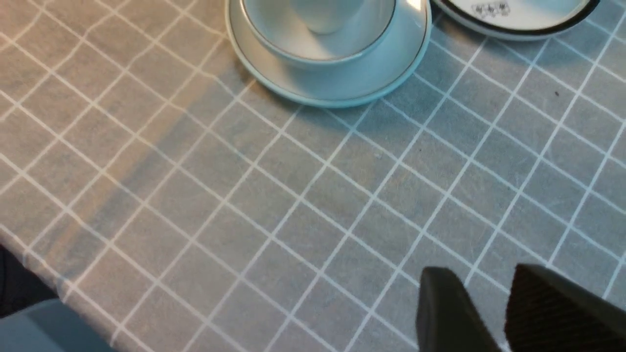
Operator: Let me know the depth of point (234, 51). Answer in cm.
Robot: 40 cm.
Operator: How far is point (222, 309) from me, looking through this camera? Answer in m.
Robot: 0.33 m.
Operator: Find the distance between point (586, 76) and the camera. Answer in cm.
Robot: 41 cm.
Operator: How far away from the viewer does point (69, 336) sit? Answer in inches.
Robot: 22 in.
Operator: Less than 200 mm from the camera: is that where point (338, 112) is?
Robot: No.
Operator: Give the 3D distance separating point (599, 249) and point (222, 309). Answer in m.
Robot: 0.31 m.
